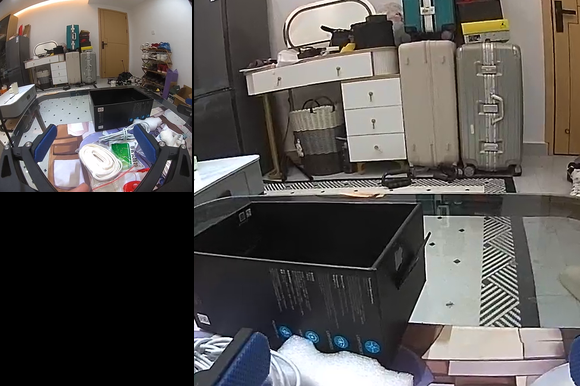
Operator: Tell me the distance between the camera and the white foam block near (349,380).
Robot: 0.19 metres
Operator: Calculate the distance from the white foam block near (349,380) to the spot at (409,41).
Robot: 1.98 metres
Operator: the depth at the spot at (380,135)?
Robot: 2.09 metres
